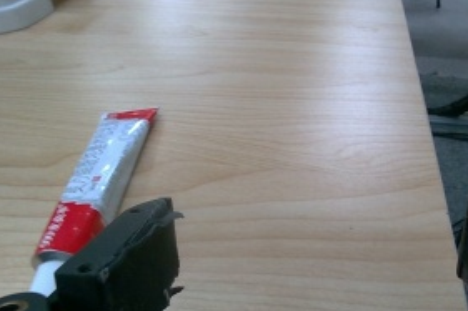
(1) Planning a pinch grasp: is the tube narrower than the 5 cm finger gap?
A) No B) Yes
Solution: B
(2) what depth is the tube at
A) 25 cm B) 17 cm C) 38 cm D) 58 cm
Solution: B
